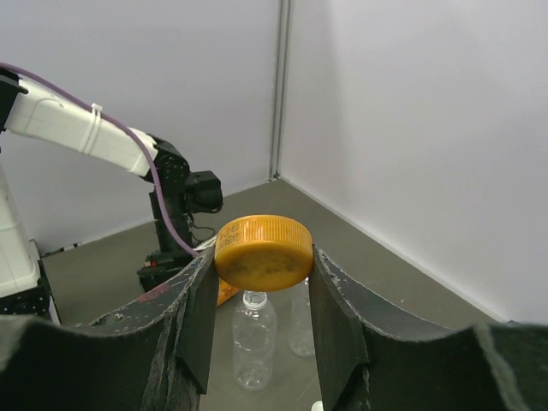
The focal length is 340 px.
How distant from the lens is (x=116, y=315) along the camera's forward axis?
7.6 centimetres

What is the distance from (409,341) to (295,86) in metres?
1.025

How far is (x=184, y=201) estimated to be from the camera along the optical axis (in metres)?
0.581

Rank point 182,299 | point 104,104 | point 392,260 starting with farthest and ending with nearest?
1. point 392,260
2. point 104,104
3. point 182,299

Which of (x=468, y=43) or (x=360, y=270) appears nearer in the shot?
(x=468, y=43)

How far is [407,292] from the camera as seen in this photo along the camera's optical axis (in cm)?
74.1

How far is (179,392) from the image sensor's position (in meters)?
0.071

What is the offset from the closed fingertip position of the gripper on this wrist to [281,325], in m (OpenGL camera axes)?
(0.018, -0.206, -0.497)

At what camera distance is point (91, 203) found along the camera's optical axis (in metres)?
0.849

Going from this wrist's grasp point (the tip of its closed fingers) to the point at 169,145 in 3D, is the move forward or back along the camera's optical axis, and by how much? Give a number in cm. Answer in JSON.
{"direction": "forward", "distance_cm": 39.5}

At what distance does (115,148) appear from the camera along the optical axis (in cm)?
46.7

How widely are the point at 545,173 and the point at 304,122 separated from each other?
24.07 inches

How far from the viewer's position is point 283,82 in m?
1.015

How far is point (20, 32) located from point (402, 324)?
32.16 inches

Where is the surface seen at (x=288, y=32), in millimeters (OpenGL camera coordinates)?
(40, 494, -940)

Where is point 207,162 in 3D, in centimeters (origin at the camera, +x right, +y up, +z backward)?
(-19.9, 13.8, -100.8)

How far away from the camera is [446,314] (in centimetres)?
69.5

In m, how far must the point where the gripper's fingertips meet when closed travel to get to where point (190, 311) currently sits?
0.071

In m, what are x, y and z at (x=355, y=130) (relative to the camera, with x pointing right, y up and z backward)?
(0.214, 0.203, -0.874)

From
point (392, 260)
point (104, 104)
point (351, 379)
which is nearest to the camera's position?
point (351, 379)

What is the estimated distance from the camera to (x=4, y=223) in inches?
17.30

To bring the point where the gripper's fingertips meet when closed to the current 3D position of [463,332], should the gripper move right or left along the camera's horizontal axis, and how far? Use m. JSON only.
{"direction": "right", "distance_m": 0.024}

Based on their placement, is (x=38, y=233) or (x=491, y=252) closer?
(x=491, y=252)

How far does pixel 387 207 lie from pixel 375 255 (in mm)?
130

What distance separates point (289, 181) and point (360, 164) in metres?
0.294

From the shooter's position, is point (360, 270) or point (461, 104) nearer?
point (461, 104)

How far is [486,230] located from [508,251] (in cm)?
5.4
